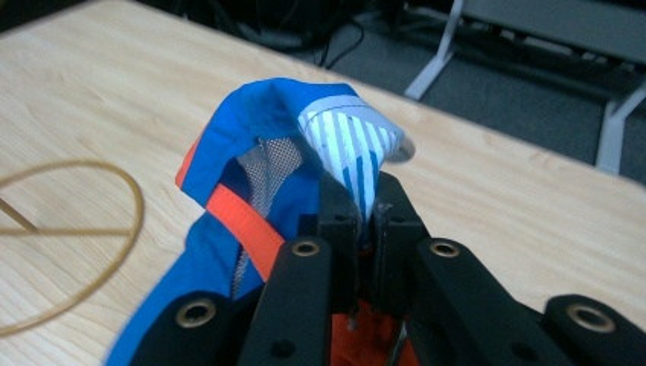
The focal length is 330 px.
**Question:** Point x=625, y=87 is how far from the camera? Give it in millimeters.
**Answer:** 1537 millimeters

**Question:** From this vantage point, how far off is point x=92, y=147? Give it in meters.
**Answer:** 0.333 meters

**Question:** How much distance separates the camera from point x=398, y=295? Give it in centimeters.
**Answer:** 8.1 centimeters

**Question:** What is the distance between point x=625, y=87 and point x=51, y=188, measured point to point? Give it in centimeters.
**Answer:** 212.0 centimeters

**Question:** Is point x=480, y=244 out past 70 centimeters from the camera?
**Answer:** No

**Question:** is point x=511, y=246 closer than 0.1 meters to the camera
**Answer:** No

